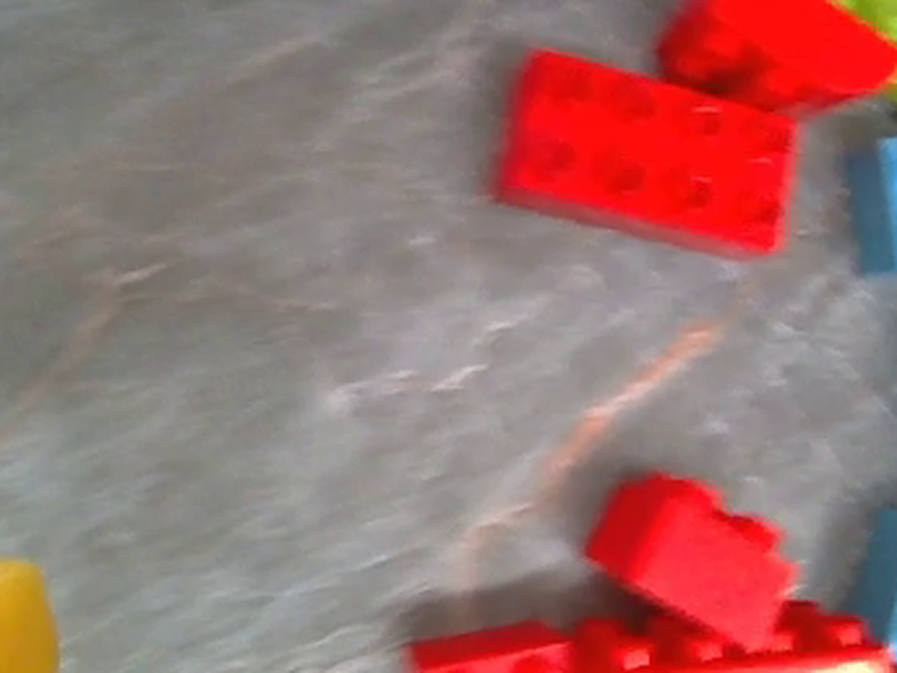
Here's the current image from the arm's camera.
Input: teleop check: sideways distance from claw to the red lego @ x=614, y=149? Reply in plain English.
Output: My estimate is 1.9 centimeters right.
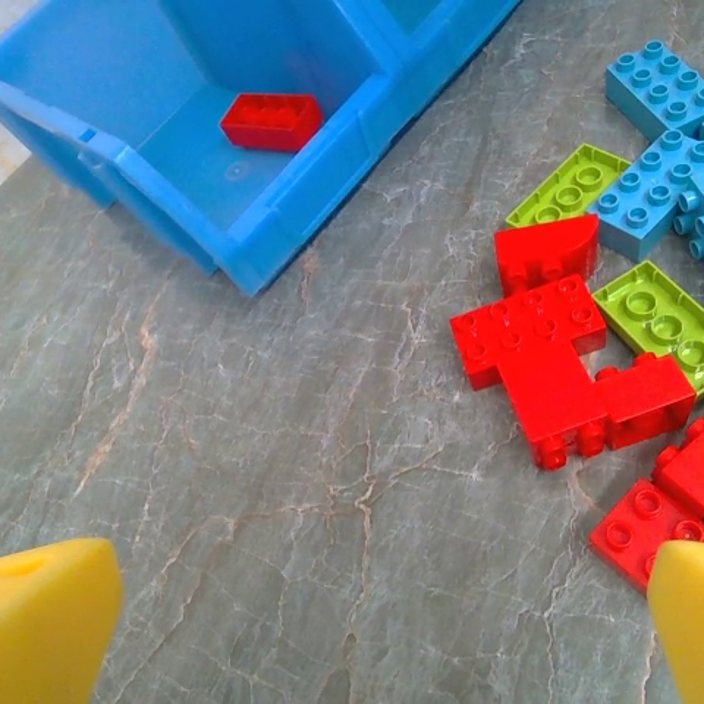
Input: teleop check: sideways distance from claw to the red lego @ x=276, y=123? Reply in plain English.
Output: My estimate is 7.2 centimeters left.
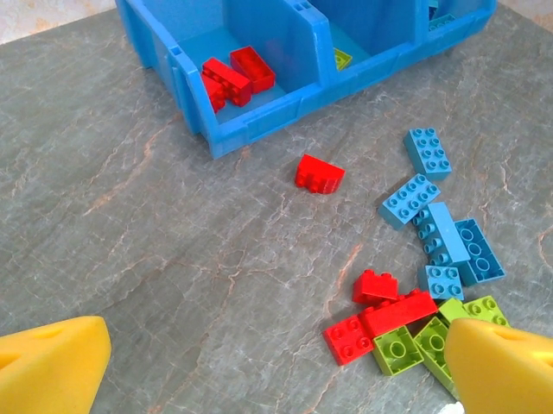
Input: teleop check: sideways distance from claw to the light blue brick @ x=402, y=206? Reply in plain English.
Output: My estimate is 13.1 centimeters right.
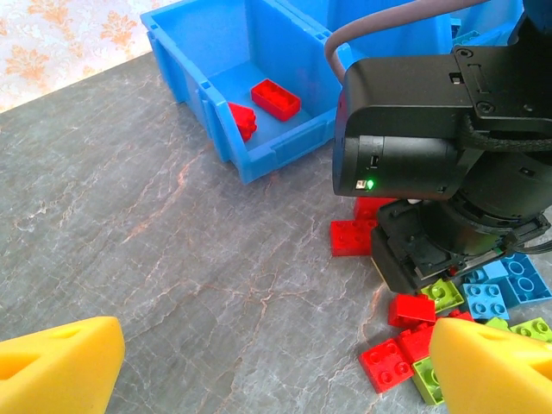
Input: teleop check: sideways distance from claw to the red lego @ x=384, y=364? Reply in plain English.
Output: My estimate is 8.9 centimeters right.
